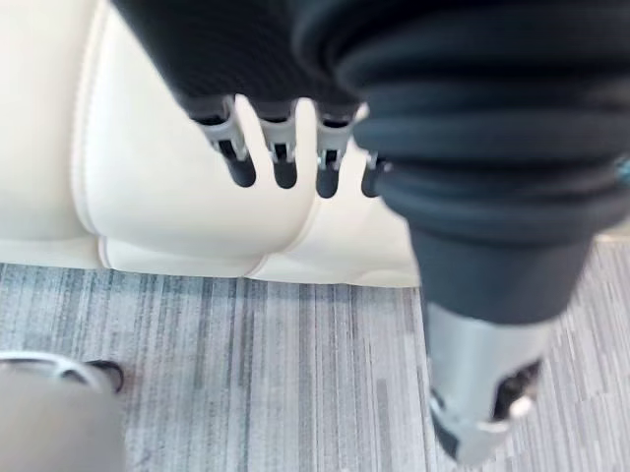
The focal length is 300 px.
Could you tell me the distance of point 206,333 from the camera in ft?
1.771

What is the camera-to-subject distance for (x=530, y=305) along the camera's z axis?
5.3 cm

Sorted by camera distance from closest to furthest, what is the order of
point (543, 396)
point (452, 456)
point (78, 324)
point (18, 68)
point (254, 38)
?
point (254, 38), point (452, 456), point (18, 68), point (78, 324), point (543, 396)

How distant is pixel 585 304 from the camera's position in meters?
1.166

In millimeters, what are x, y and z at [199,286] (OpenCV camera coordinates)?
(-230, 78, 555)

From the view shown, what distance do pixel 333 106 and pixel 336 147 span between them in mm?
71

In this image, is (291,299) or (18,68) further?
(291,299)

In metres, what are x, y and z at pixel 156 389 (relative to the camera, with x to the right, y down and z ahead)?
(-0.273, 0.238, 0.489)

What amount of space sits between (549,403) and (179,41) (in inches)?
49.77

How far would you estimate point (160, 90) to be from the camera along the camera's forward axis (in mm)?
220

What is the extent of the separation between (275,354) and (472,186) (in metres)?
0.594

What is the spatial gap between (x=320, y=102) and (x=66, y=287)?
1.913 ft

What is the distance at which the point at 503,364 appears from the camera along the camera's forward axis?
0.064m

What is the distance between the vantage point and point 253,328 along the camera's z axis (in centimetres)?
57.8

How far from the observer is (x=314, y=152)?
279mm

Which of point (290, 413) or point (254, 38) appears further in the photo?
point (290, 413)

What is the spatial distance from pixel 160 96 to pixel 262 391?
51.0 centimetres

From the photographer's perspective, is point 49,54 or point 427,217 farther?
point 49,54

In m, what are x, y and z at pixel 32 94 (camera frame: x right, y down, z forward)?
(-0.185, -0.096, 0.188)

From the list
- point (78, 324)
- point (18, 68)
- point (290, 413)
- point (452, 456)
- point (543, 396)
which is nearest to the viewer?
point (452, 456)

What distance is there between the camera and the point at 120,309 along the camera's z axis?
49.7 centimetres

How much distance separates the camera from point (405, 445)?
0.671 meters

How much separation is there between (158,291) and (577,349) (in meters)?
1.348
